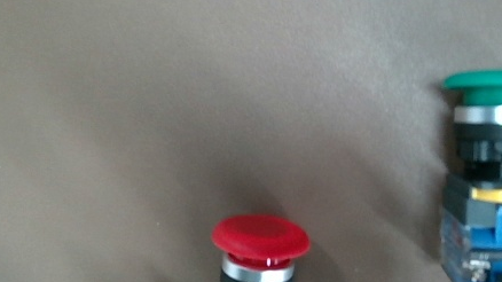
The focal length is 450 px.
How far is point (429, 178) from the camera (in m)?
0.183
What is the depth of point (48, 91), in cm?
20.6
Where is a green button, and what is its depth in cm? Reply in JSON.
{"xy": [497, 86], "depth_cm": 14.9}
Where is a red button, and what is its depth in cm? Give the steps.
Location: (260, 240)
Edges: (213, 240), (308, 240)
Apparent span = 308 − 213 = 95 px
Real span ≈ 3.7 cm
Depth = focal length × real span / apparent span = 450 × 3.7 / 95 = 17.5 cm
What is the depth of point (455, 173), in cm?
16.9
